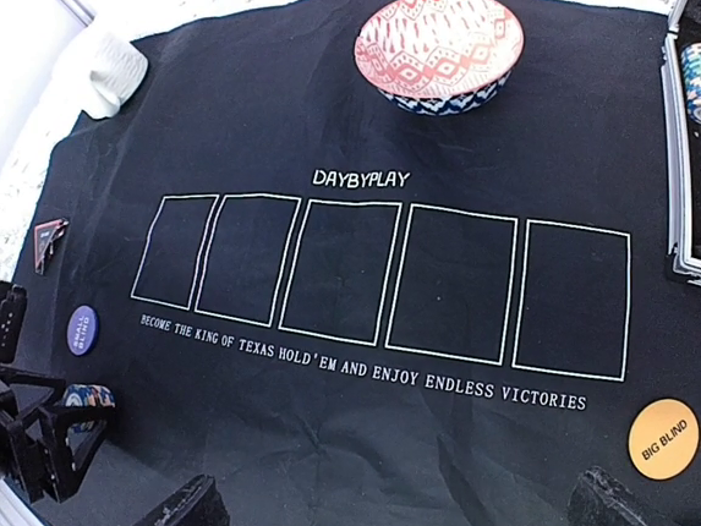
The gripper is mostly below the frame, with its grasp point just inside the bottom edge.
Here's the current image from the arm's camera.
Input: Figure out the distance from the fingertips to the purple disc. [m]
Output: 0.363 m
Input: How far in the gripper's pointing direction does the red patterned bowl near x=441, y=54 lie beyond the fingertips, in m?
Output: 0.287 m
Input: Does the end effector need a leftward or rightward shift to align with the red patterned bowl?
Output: right
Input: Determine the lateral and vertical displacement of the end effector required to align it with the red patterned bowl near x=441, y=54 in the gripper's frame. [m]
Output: right: 0.039 m; up: 0.130 m
